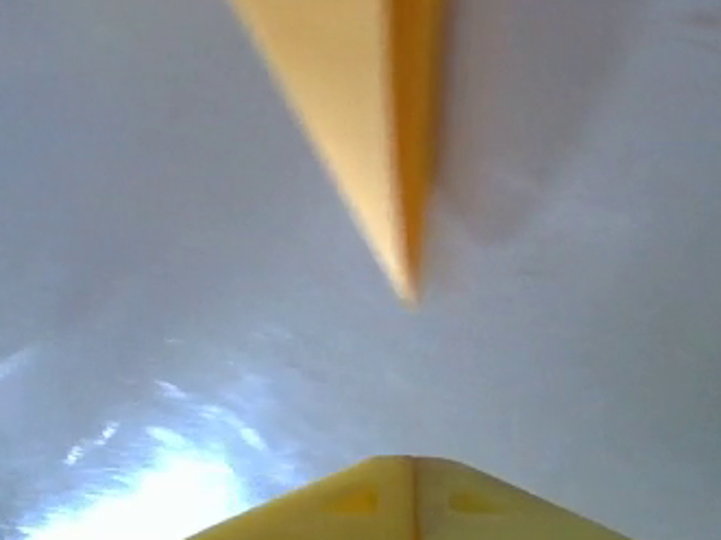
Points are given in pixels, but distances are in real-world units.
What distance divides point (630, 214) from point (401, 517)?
0.134ft

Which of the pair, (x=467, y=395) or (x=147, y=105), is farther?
(x=147, y=105)

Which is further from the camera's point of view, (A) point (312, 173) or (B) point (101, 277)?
(B) point (101, 277)

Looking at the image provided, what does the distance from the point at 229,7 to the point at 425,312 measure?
0.053 m

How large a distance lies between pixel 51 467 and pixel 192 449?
78 millimetres

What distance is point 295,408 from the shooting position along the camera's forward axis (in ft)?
0.491

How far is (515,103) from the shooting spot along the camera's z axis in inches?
3.83

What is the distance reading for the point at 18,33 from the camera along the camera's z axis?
0.171 metres

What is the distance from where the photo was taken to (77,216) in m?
0.180

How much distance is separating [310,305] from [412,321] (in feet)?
0.070

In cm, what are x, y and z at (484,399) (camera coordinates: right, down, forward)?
(1.7, 1.8, 11.8)

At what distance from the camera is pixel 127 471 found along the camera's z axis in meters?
0.206

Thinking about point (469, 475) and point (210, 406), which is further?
point (210, 406)

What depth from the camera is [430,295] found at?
118 millimetres

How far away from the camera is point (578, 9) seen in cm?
8.8

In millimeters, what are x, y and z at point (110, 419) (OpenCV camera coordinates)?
(-57, 34, 203)

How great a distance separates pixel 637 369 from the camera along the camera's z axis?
0.326 ft

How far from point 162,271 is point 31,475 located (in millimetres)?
120

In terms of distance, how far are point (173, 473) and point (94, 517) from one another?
0.171ft

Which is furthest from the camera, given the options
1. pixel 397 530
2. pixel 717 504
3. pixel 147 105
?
pixel 147 105

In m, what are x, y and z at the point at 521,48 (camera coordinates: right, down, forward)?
(0.018, -0.025, 0.094)

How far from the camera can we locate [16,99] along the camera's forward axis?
0.180m

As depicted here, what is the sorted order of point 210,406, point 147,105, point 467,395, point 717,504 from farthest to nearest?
1. point 210,406
2. point 147,105
3. point 467,395
4. point 717,504
